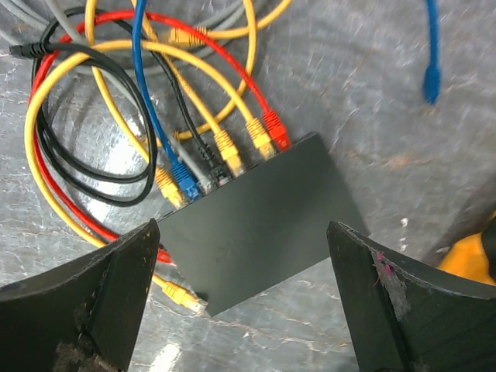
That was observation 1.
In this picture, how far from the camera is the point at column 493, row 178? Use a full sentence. The point at column 493, row 178 lies at roughly 10.8 inches from the camera.
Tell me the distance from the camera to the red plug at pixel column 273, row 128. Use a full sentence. In this image, the depth of the red plug at pixel column 273, row 128 is roughly 9.8 inches.
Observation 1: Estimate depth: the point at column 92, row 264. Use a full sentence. The distance from the camera to the point at column 92, row 264 comes out to 3.6 inches.
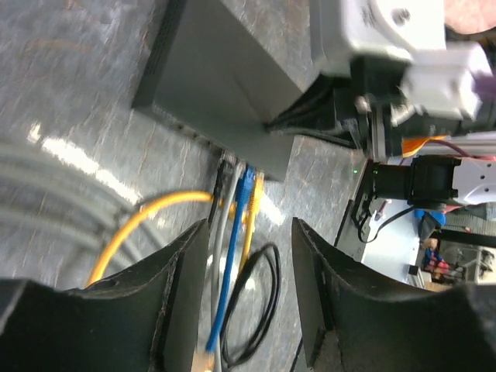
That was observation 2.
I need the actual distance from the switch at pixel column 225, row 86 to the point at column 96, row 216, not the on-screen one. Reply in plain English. Straight-line distance, the switch at pixel column 225, row 86 to the point at column 96, row 216: 5.1 inches.
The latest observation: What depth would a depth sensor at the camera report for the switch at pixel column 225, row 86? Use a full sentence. The z-distance from the camera to the switch at pixel column 225, row 86 is 9.2 inches.
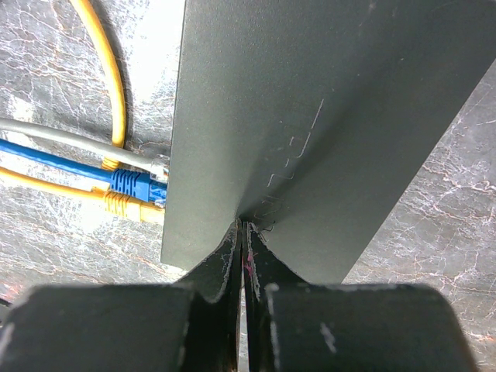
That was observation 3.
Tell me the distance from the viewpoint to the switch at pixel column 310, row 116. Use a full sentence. The switch at pixel column 310, row 116 lies at roughly 4.5 inches from the camera.
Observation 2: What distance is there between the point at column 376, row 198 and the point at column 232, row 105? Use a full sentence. Between the point at column 376, row 198 and the point at column 232, row 105, the distance is 16.4 inches.
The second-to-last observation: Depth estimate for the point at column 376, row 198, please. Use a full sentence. The depth of the point at column 376, row 198 is 22.2 inches.
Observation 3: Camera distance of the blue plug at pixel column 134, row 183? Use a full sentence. The blue plug at pixel column 134, row 183 is at a depth of 6.3 inches.
